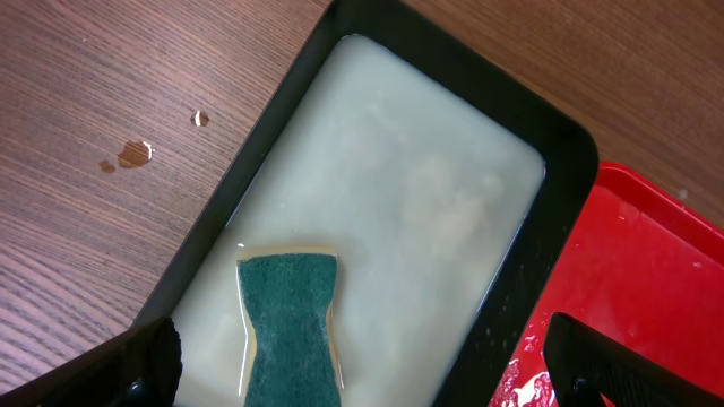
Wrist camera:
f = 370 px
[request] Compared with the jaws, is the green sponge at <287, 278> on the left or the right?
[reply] left
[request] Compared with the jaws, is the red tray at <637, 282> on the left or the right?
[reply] right
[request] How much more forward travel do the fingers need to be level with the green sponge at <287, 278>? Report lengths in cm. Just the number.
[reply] 8.7
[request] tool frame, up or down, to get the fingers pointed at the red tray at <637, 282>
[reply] down
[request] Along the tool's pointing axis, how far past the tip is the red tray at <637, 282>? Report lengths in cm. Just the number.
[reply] 14.7
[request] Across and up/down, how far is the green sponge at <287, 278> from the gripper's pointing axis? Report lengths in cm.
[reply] left: 3.9 / down: 4.9
